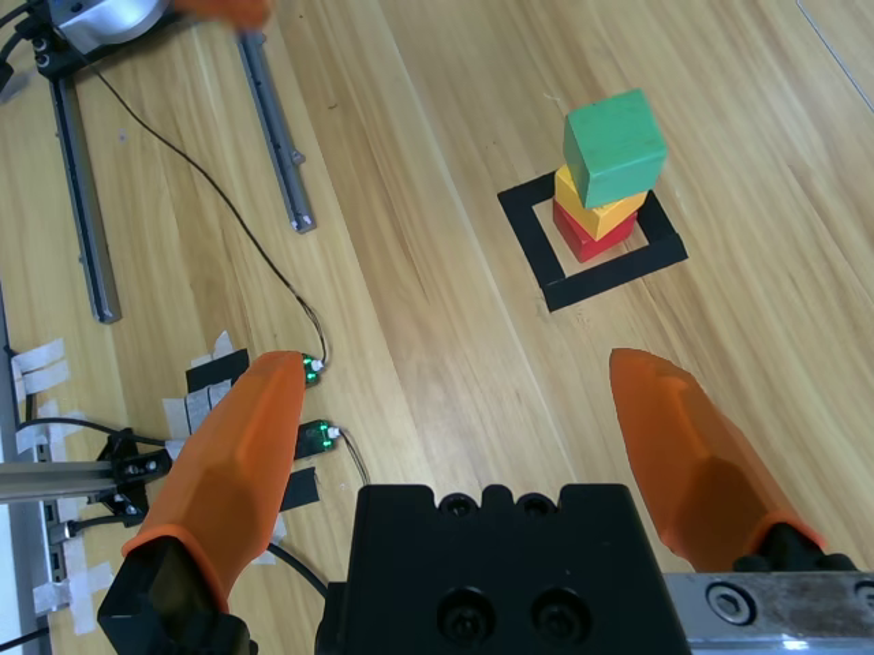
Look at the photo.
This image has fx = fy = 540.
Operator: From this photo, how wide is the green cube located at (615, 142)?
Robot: My estimate is 4.9 cm.
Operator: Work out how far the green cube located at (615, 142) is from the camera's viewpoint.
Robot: The green cube located at (615, 142) sits about 27.3 cm away.
